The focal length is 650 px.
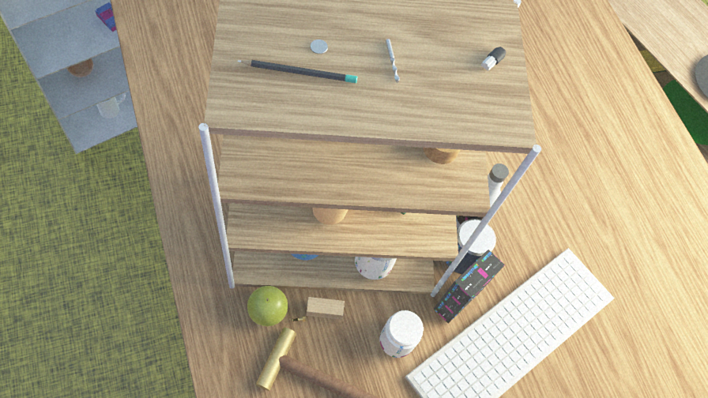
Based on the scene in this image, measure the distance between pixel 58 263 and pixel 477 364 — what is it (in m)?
1.461

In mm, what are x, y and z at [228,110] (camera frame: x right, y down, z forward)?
(-142, -100, 742)

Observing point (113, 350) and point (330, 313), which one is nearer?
point (330, 313)

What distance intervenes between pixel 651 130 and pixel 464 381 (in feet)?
2.473

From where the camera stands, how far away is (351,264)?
1.259 m

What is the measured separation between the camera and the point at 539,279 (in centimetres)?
128.5

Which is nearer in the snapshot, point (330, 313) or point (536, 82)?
point (330, 313)

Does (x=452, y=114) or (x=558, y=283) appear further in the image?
(x=558, y=283)

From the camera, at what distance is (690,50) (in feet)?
5.954

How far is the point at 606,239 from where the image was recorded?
1360mm

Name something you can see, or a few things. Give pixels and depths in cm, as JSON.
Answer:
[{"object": "block", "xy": [325, 308], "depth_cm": 120.0}, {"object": "pencil", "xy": [300, 70], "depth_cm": 76.7}, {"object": "box", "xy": [468, 286], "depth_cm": 110.6}, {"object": "coin", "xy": [318, 46], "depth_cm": 79.3}]

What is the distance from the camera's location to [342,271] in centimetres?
125.1

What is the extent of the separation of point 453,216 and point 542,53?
2.113 feet

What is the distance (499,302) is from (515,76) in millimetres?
577

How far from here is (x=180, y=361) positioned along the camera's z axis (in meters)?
1.984

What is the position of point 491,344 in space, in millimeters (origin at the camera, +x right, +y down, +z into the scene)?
(257, 271, 1217)

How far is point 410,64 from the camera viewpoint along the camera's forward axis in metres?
0.799

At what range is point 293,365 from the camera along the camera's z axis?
1.152 metres
